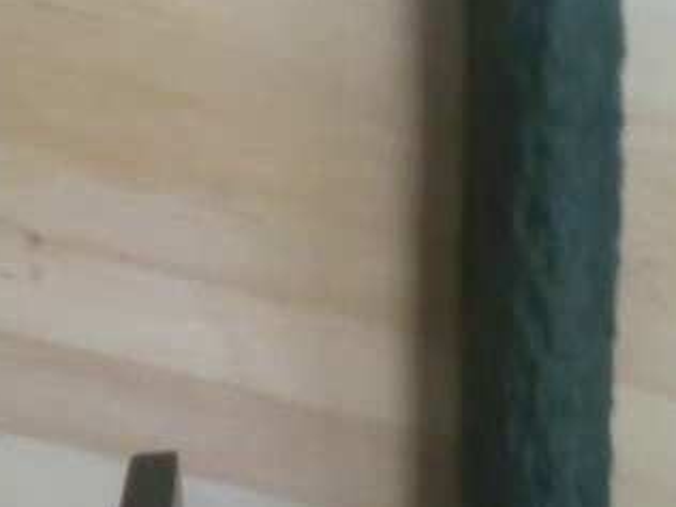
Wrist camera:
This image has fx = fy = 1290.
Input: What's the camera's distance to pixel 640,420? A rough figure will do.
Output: 0.33 metres
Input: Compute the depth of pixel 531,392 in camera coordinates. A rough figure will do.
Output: 0.30 metres
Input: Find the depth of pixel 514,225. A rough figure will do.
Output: 0.31 metres
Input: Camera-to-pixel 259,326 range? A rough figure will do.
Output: 0.32 metres
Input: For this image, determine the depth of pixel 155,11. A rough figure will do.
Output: 0.33 metres
